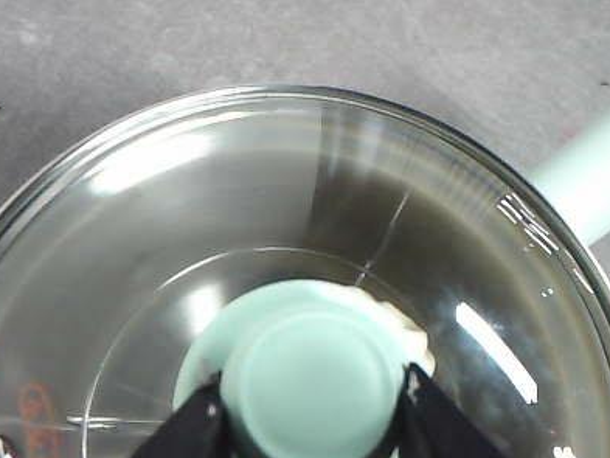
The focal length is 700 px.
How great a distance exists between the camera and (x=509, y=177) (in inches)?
6.74

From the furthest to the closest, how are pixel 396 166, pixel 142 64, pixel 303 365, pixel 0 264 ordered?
1. pixel 142 64
2. pixel 396 166
3. pixel 0 264
4. pixel 303 365

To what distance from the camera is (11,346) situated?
14.9 cm

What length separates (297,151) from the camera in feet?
0.569

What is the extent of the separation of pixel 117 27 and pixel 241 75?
2.54 inches

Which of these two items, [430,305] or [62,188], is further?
[430,305]

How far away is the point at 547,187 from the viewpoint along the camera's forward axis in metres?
0.208

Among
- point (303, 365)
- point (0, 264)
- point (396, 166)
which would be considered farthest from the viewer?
point (396, 166)

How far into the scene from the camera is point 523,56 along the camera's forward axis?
360mm

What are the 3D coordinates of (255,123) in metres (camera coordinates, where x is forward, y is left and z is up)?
(0.170, 0.012, 0.026)

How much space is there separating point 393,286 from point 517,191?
40 mm

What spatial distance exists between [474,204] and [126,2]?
0.241 metres

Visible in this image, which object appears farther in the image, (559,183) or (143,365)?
(559,183)

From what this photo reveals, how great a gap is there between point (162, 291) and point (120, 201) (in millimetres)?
23

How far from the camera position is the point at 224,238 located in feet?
0.569

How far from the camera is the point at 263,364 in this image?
0.358 ft

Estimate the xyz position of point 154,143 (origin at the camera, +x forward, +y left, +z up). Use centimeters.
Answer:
(16.5, 3.5, 2.0)

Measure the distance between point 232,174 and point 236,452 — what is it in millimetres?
79

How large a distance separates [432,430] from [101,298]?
0.301ft

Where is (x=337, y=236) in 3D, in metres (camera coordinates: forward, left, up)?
(0.181, -0.008, -0.002)

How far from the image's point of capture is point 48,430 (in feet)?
0.493

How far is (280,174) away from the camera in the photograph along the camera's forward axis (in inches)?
6.85
